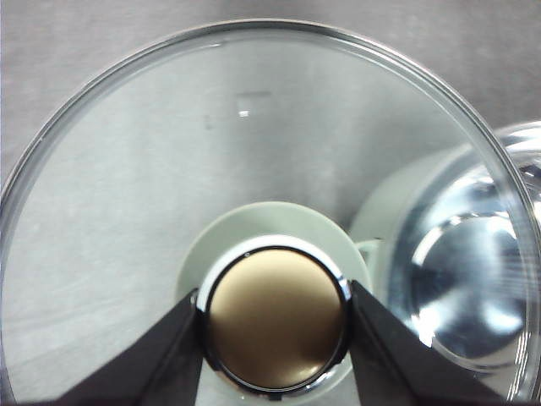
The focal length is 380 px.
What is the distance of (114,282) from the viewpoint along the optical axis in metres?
0.37

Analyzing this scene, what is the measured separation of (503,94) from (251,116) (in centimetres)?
25.9

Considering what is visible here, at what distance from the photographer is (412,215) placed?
244 mm

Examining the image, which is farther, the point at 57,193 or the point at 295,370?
the point at 57,193

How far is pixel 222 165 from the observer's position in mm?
385

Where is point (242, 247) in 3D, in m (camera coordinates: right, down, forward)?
(-0.011, 0.013, 0.109)

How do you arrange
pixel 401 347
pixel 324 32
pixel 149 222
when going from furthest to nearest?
pixel 149 222
pixel 324 32
pixel 401 347

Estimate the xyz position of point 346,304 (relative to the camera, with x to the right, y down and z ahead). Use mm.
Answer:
(18, 29, 108)

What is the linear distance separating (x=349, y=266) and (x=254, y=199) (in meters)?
0.25

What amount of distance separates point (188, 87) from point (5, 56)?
0.624 feet

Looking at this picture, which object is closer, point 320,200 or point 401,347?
point 401,347

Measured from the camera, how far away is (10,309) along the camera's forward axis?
364mm

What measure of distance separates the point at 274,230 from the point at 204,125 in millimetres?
292

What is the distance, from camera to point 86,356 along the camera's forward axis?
1.188ft

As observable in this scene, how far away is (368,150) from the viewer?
391 mm

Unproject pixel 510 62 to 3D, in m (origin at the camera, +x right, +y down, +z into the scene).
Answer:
(0.236, -0.145, 0.399)

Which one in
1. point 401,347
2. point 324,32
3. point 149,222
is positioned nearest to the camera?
point 401,347

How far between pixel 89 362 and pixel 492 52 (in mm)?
504

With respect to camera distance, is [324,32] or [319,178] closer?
[324,32]

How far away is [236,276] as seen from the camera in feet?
0.35

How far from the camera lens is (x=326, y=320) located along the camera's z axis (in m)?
0.11

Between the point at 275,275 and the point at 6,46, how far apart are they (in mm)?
438

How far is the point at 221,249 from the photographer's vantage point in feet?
0.40
